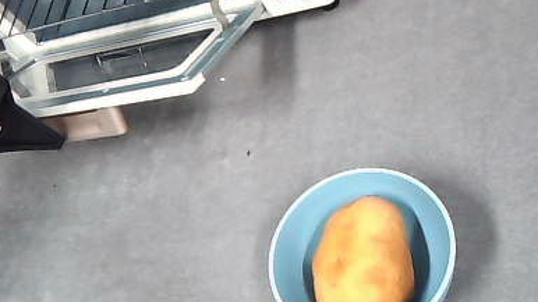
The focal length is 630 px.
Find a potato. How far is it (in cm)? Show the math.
Pixel: (364, 276)
Endpoints: (312, 266), (411, 266)
Span in the image = 411 - 312 = 99 px
Actual span ≈ 6.2 cm
Depth = focal length * actual span / span in the image = 630 * 6.2 / 99 = 39.5 cm
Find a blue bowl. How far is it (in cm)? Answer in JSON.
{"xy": [298, 231], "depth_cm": 43.9}
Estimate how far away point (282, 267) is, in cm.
42.6
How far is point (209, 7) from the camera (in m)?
0.566
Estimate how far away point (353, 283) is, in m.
0.387
